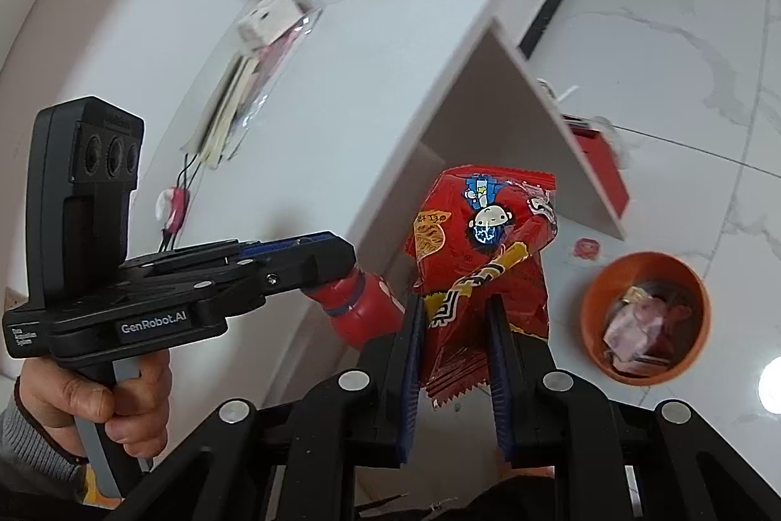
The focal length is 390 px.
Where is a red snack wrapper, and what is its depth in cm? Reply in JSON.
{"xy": [483, 224], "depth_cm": 13.5}
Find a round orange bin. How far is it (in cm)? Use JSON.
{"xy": [631, 270], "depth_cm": 67.4}
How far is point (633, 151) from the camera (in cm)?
92.3
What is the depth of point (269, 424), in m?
0.068
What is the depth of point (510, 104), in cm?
51.2
